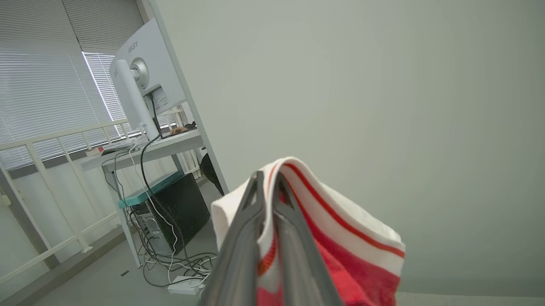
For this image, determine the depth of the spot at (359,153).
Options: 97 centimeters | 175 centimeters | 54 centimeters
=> 54 centimeters
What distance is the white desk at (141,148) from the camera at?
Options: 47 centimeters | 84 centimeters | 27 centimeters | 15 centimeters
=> 84 centimeters
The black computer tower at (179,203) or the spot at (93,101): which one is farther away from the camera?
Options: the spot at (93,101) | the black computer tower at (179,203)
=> the spot at (93,101)
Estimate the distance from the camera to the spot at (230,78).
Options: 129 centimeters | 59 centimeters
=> 59 centimeters
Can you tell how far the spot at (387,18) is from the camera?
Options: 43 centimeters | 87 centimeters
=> 43 centimeters
